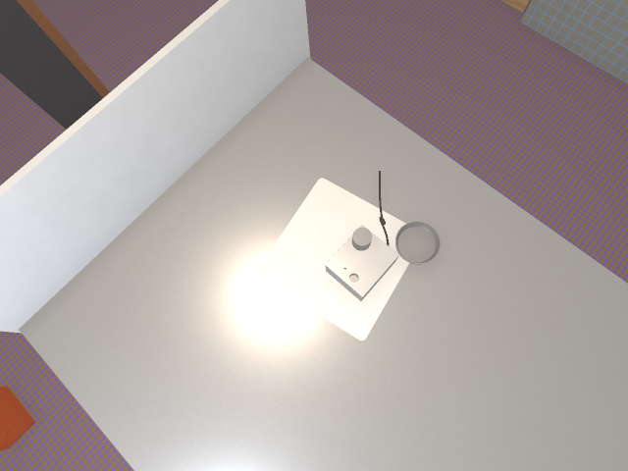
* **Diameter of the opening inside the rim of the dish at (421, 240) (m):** 0.114
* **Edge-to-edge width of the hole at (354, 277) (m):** 0.023
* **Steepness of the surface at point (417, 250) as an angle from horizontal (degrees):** 0
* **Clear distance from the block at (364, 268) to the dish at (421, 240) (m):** 0.015
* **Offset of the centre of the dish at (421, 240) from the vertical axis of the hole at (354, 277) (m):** 0.203
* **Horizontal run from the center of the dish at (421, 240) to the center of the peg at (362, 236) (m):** 0.154
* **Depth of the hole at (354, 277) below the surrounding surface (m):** 0.022
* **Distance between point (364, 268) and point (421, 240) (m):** 0.198
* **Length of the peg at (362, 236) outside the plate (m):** 0.047
